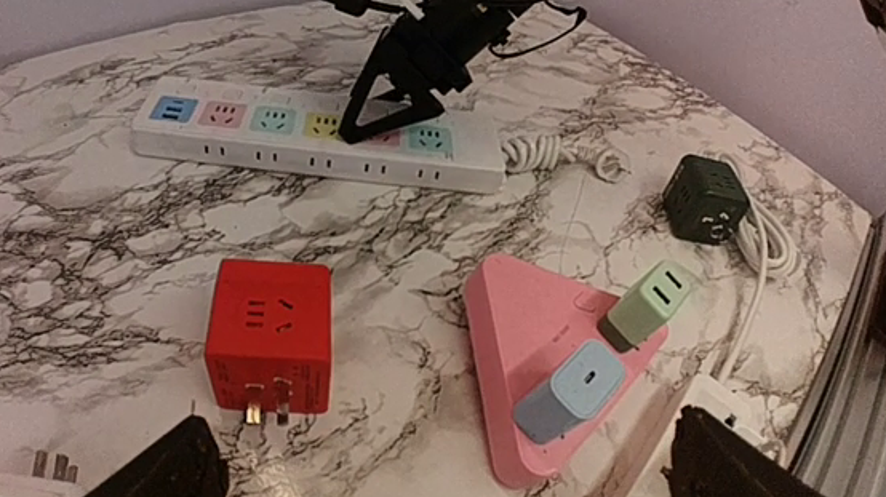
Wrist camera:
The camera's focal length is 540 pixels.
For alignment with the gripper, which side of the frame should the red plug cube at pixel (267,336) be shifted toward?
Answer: right
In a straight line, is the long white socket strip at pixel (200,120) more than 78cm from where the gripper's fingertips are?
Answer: nope
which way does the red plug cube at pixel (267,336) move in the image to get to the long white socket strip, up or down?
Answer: up
